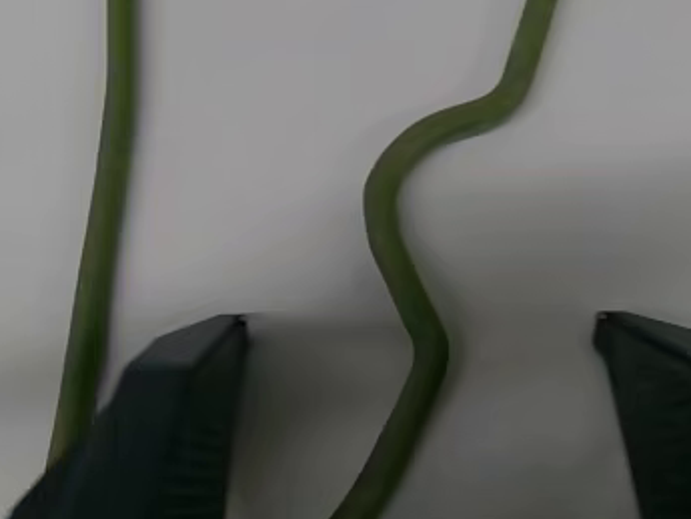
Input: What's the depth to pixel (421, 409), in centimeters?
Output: 10.0 cm.
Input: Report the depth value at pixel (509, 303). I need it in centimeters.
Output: 10.5 cm from the camera.
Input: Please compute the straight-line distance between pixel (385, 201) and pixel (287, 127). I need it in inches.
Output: Approximately 0.7 in.
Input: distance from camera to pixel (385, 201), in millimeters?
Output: I'd estimate 107 mm.
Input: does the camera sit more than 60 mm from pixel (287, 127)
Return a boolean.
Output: True
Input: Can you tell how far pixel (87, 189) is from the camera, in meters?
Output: Around 0.110 m.
